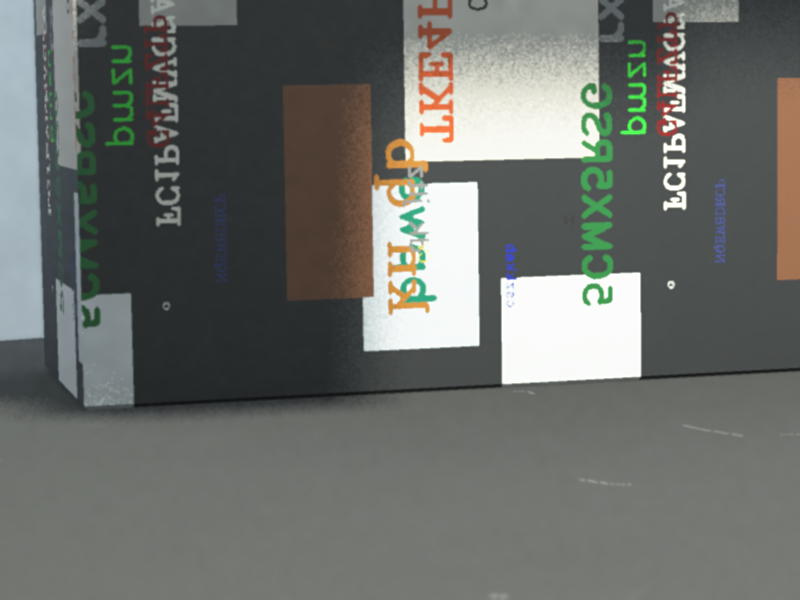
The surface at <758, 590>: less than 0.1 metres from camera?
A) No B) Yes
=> A)
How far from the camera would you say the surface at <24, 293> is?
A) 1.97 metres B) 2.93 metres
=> B)
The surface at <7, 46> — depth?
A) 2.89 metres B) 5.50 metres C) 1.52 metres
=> A)
